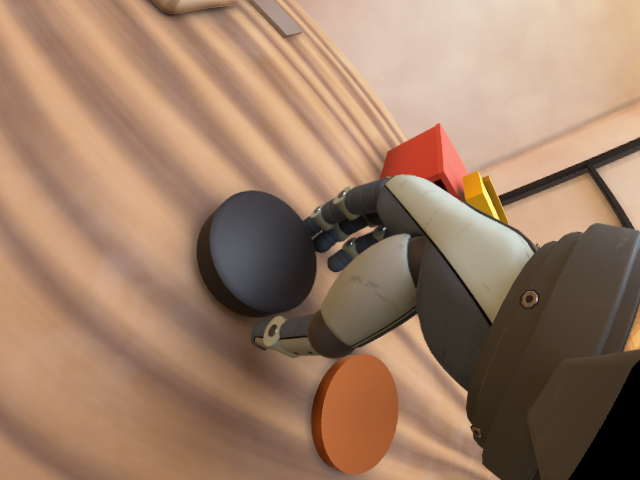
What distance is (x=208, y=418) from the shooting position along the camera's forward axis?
0.377ft

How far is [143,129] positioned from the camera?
0.443ft

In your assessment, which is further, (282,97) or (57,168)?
(282,97)

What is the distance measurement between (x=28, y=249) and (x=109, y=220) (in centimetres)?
4.2

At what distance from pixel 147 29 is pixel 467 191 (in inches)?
11.84

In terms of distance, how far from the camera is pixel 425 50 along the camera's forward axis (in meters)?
1.19

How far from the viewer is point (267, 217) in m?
0.15

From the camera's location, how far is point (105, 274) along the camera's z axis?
10.4 centimetres

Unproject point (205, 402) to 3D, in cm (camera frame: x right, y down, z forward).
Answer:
(-5.5, 7.8, 11.7)

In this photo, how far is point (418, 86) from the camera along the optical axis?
4.373 ft

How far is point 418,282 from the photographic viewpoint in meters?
0.07

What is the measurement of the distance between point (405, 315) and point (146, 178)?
136 millimetres

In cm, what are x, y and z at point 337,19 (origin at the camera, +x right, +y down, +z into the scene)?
(9.0, -113.0, 120.2)

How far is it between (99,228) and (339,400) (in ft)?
0.55

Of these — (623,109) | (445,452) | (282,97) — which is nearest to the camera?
(282,97)

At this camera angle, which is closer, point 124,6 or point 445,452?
point 124,6

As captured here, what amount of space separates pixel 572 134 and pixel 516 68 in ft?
1.60

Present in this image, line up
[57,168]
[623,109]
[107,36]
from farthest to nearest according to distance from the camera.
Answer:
1. [623,109]
2. [107,36]
3. [57,168]

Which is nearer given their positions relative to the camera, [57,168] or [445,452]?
[57,168]

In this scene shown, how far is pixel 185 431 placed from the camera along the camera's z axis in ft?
0.34

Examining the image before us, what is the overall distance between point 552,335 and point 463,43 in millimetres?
1586

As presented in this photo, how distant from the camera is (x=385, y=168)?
13.14 inches

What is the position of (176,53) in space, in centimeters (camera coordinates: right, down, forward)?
(-10.4, -13.5, 16.4)
